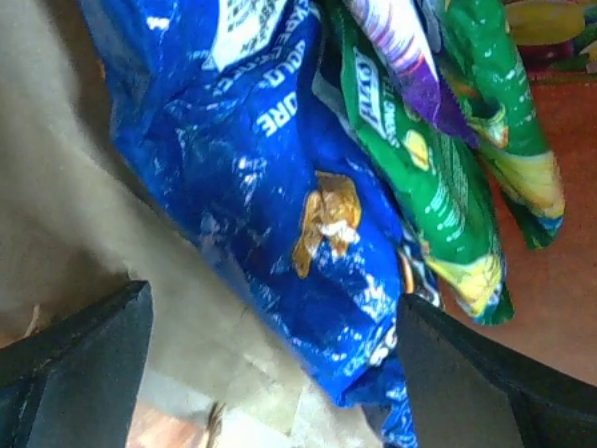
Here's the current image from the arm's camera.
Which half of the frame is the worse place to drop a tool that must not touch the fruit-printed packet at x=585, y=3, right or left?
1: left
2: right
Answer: 2
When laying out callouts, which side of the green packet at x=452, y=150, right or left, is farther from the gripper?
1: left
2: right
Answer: 2
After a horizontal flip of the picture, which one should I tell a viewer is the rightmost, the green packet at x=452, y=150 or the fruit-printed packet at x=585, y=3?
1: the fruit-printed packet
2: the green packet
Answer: 2
